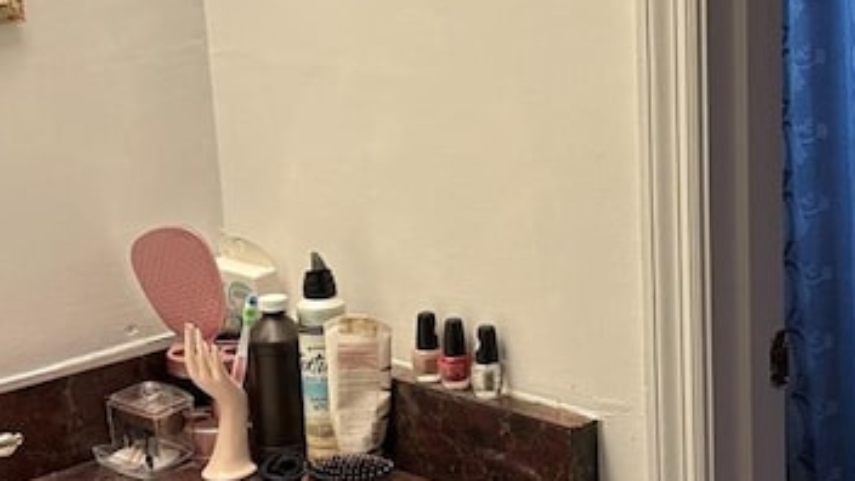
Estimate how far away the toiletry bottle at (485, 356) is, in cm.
162.3
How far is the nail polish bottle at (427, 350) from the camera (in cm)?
166.7
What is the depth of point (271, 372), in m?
1.718
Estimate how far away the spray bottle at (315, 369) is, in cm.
167.1
